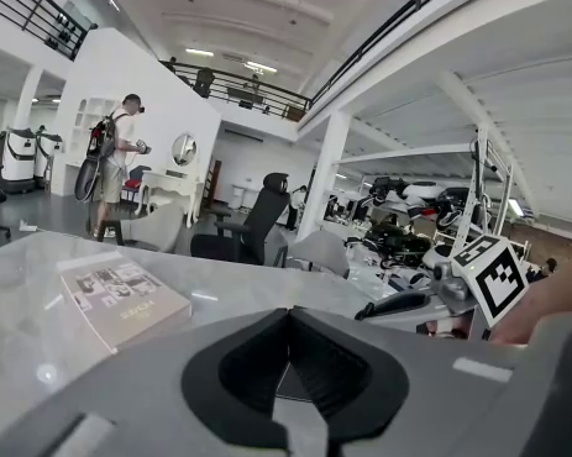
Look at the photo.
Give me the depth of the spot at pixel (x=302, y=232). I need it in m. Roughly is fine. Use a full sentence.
In camera coordinates, the spot at pixel (x=302, y=232) has a depth of 3.0 m.

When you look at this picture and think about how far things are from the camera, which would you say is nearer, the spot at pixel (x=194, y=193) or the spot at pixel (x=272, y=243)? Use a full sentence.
Depth-wise, of the spot at pixel (x=194, y=193) and the spot at pixel (x=272, y=243), the nearer is the spot at pixel (x=194, y=193).

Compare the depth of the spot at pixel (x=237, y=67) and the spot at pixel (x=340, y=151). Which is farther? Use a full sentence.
Between the spot at pixel (x=237, y=67) and the spot at pixel (x=340, y=151), the more distant from the lens is the spot at pixel (x=237, y=67).

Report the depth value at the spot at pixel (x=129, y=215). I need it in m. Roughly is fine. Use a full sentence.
From the viewpoint of this photo, the spot at pixel (x=129, y=215) is 2.6 m away.

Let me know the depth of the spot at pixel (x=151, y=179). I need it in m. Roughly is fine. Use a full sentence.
The estimated depth of the spot at pixel (x=151, y=179) from the camera is 2.7 m.

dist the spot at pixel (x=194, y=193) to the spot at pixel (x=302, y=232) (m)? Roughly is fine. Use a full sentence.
A straight line from the spot at pixel (x=194, y=193) to the spot at pixel (x=302, y=232) would be 1.9 m long.

